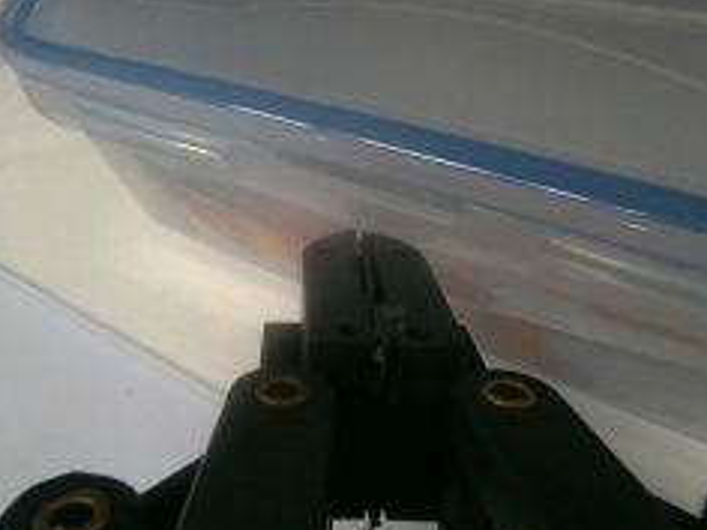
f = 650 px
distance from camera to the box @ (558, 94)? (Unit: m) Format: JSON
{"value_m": 0.088}
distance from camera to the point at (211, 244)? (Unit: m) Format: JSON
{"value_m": 0.173}
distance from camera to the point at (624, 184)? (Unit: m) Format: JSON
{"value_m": 0.079}
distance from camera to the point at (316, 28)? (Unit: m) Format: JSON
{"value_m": 0.106}
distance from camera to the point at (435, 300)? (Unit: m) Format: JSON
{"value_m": 0.083}
